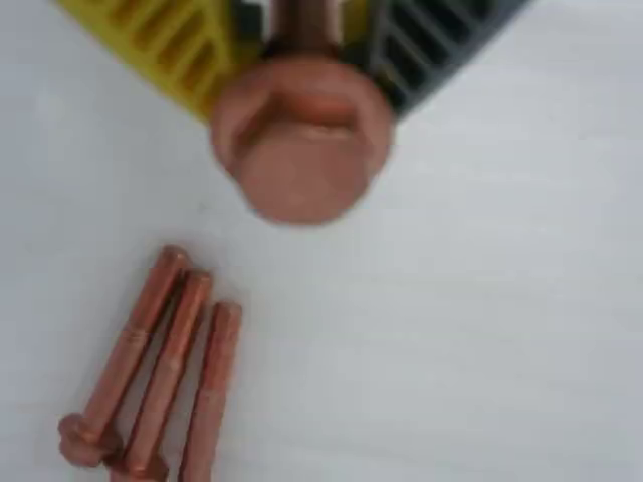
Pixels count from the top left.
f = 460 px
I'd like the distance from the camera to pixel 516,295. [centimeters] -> 21.5 cm
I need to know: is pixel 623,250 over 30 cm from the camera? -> No
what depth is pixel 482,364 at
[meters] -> 0.215 m
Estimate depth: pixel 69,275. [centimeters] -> 21.0 cm
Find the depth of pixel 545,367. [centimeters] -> 21.5 cm
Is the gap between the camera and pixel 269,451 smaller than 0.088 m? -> No
